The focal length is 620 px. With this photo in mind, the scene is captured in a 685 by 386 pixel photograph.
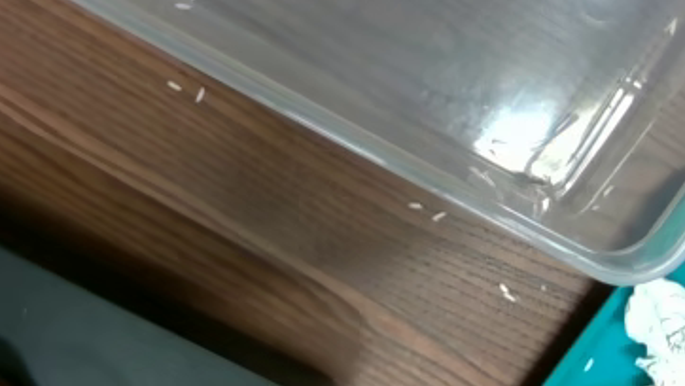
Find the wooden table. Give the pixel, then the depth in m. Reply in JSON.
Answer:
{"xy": [379, 273], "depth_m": 0.286}

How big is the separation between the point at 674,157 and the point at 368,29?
0.471 ft

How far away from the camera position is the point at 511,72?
0.27 meters

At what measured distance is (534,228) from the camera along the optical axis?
0.602ft

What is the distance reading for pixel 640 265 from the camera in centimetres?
17.3

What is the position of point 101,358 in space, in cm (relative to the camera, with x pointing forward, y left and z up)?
(30.1, 11.9, -8.2)

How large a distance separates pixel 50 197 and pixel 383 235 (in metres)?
0.16

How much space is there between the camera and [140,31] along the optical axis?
0.27 meters

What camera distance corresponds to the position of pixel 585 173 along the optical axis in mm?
270

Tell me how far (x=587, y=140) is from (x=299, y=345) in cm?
16.2

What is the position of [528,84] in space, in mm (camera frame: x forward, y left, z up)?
(266, -80, 47)

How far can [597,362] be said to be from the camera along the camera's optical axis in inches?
10.98

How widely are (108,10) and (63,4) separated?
2.2 centimetres

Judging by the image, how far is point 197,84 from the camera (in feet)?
0.91

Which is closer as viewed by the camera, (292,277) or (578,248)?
(578,248)

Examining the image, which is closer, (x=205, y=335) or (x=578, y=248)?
(x=578, y=248)

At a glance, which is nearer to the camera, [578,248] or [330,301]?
[578,248]

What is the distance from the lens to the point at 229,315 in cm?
29.5
